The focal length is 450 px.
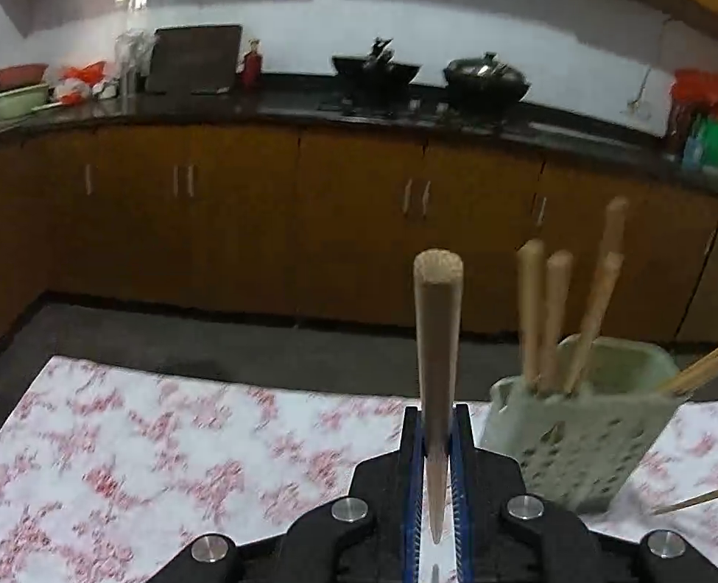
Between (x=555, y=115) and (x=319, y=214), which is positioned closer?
(x=319, y=214)

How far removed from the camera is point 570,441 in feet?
0.894

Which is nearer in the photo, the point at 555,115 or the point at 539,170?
the point at 539,170

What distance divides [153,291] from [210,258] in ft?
0.985

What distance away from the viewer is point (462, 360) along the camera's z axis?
5.130 feet

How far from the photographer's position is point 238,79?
69.13 inches

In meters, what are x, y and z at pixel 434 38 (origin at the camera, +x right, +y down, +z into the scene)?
(0.275, -1.053, 1.661)

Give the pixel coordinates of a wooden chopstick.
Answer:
[437,358]

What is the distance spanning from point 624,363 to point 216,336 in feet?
4.925

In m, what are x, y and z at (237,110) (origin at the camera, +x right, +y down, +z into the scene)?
(-0.407, -0.575, 1.350)

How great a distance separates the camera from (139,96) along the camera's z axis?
5.497ft

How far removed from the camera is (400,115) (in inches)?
54.12

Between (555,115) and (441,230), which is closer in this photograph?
(441,230)

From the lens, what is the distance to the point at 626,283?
1.504 meters

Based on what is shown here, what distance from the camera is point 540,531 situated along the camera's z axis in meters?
0.064

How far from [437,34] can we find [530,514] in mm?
1950

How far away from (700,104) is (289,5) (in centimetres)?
184.3

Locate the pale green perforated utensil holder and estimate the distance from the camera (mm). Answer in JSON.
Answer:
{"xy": [574, 425], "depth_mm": 263}

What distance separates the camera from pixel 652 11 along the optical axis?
4.817 ft
